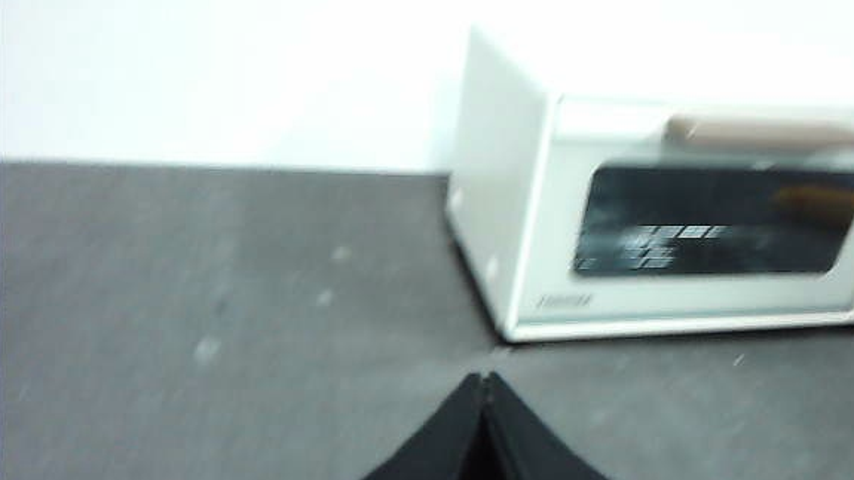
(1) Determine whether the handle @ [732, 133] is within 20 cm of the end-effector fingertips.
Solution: no
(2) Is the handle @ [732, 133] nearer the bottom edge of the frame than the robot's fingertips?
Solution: no
